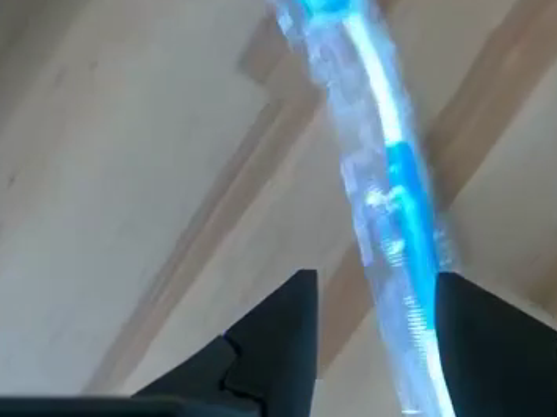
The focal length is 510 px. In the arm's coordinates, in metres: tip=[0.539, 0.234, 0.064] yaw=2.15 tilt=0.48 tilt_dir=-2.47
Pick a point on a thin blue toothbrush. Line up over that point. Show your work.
Thin blue toothbrush: at (372, 226)
Where the gripper would land: (373, 299)
Gap right in the image ~ 0.000 m
Gap up in the image ~ 0.019 m
Image right, in the arm's axes = (cos(yaw), sin(yaw)) = (cos(2.15), sin(2.15)) = (-0.547, 0.837)
Image up, in the arm's axes = (-sin(yaw), cos(yaw)) = (-0.837, -0.547)
Move = gap right * image right + gap up * image up = 0.000 * (-0.547, 0.837) + 0.019 * (-0.837, -0.547) = (-0.016, -0.010) m
Target = tip + move = (0.539, 0.234) + (-0.016, -0.010) = (0.523, 0.224) m
Length of the move = sqrt((-0.016)**2 + (-0.010)**2) = 0.019 m
Lined up before moving (within 0.02 m)? 0.019 < 0.02, so yes
